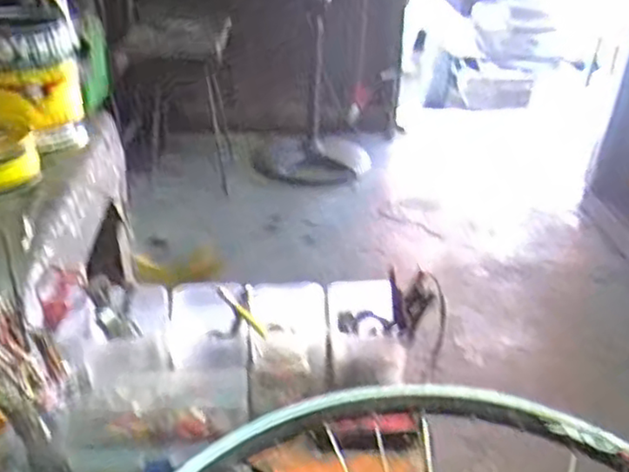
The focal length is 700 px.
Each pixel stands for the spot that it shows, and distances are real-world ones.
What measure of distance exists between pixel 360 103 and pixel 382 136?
0.20 metres

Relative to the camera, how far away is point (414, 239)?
2236 mm

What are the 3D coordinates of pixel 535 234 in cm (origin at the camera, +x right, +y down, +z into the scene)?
(68.0, -0.4, 212.3)

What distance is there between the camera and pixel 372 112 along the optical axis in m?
2.67

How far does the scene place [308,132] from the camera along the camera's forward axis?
2.54 meters

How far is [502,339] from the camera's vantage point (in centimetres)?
174.2

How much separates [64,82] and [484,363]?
3.492 feet

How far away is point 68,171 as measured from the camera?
45.66 inches

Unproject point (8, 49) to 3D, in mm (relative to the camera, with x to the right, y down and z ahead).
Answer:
(-471, -288, 1103)

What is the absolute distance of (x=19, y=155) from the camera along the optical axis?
3.556 ft

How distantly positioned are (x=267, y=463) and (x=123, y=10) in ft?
5.71

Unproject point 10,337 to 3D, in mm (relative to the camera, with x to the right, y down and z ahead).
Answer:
(-302, 101, 712)

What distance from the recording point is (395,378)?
0.81 m

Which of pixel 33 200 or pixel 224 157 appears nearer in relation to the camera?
pixel 33 200

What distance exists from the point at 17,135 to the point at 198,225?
1.27 m

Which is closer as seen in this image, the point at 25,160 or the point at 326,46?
the point at 25,160

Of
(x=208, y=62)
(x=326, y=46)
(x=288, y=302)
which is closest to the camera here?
(x=288, y=302)

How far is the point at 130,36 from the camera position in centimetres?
216.9

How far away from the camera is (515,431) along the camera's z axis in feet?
2.02

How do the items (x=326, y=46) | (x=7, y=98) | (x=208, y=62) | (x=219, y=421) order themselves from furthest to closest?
(x=326, y=46)
(x=208, y=62)
(x=7, y=98)
(x=219, y=421)

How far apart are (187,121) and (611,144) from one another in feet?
4.50

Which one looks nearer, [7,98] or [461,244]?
[7,98]

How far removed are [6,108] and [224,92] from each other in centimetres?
149.9
